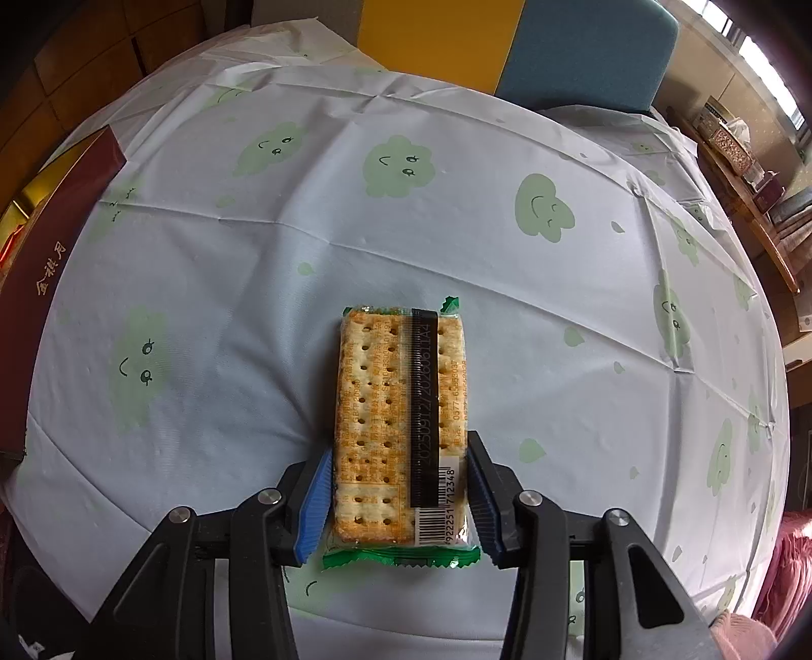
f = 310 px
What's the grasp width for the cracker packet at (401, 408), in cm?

Approx. 4.5 centimetres

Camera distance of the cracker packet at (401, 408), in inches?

Approx. 4.2 inches

